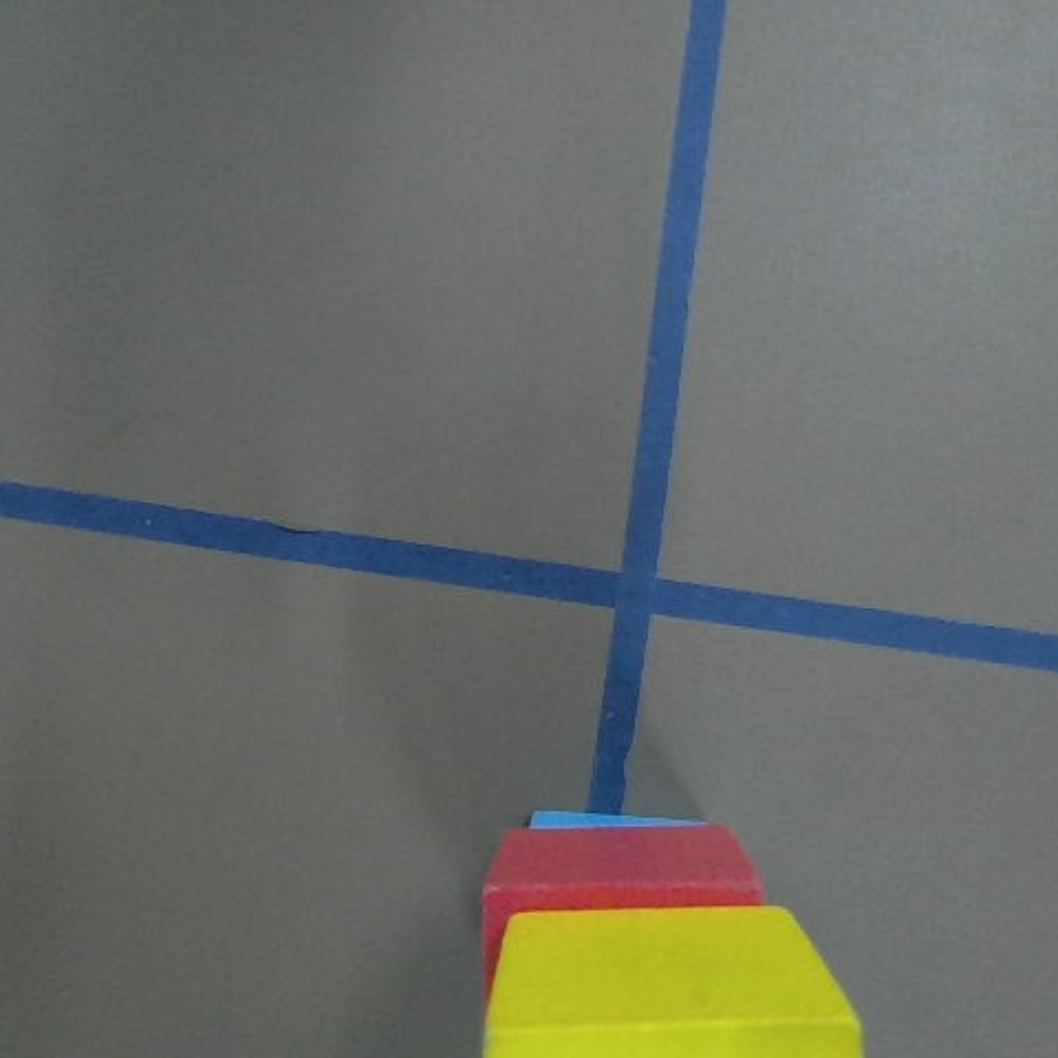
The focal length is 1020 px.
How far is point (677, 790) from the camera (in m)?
0.281
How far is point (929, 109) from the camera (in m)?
0.291
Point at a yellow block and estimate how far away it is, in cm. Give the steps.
Location: (644, 981)
Edge pixels: (494, 981), (834, 981)
Span in the image = 834 - 494 = 340 px
Real span: about 5.3 cm
Distance from the camera = focal length * real span / span in the image = 1020 * 5.3 / 340 = 15.9 cm
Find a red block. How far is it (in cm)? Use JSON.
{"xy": [591, 869], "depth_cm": 20.2}
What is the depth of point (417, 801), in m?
0.281
